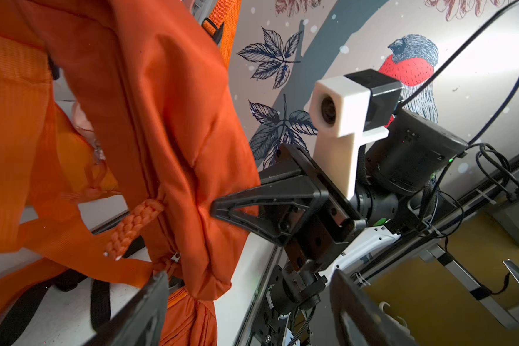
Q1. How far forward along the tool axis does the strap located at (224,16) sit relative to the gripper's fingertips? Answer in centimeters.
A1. 39.4 cm

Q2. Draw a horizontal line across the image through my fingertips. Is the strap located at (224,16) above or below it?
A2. above

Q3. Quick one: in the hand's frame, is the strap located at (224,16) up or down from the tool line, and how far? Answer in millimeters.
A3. up: 156 mm

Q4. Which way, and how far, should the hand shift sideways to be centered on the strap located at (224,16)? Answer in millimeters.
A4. left: 44 mm

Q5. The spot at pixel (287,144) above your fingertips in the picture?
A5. yes

